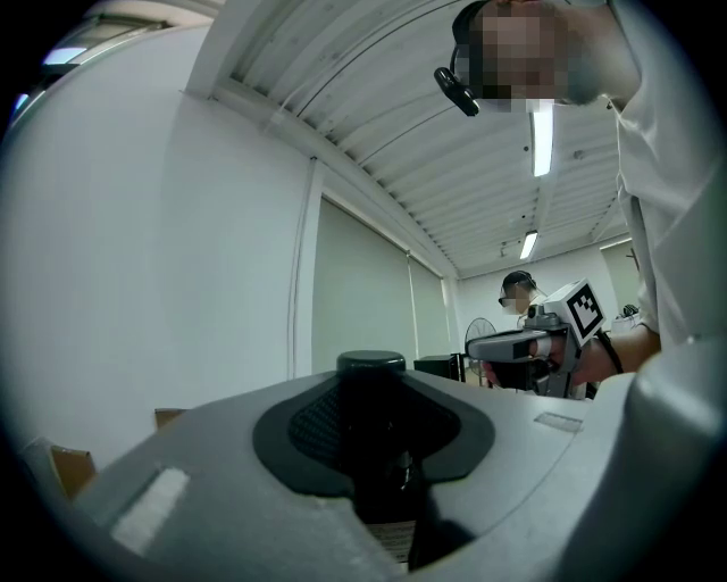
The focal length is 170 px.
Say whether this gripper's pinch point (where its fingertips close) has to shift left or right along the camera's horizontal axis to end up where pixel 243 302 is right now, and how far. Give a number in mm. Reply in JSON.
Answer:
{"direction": "left", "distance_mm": 567}

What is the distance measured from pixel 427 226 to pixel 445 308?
2.15 meters

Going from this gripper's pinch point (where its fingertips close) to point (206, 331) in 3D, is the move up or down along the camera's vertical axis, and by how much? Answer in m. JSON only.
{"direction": "down", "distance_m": 0.126}

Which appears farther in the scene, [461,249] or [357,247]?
[461,249]

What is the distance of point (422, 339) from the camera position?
8.085 feet

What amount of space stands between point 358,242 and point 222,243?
1.33 meters

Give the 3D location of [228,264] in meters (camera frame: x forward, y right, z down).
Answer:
(0.678, -0.632, -0.112)

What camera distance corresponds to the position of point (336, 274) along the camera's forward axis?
4.783ft

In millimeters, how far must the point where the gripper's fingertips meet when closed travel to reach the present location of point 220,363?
803

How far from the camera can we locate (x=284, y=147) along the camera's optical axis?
1.05 m

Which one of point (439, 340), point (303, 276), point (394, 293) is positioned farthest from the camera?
point (439, 340)

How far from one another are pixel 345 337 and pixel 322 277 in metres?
0.52

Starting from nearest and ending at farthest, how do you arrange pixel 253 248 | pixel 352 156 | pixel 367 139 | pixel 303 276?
pixel 253 248
pixel 303 276
pixel 367 139
pixel 352 156

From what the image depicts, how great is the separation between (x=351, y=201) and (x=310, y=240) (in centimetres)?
94.7

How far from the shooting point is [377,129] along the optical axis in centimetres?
118.9

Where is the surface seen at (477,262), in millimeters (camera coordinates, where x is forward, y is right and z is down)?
(3868, 2885, -664)

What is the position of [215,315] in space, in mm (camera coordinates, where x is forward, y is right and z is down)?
(593, -634, 117)

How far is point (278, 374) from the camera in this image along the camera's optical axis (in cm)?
73.3

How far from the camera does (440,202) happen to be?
2072 millimetres

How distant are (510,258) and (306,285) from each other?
4859 mm

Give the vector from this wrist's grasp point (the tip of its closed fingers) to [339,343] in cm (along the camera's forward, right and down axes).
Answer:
(119.0, -20.3, 38.5)

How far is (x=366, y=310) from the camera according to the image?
164.8 centimetres

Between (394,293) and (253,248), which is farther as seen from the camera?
(394,293)

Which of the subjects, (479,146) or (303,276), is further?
(479,146)

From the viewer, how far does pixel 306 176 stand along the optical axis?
3.842ft

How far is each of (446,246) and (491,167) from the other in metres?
1.85

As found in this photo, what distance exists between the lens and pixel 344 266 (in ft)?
5.11
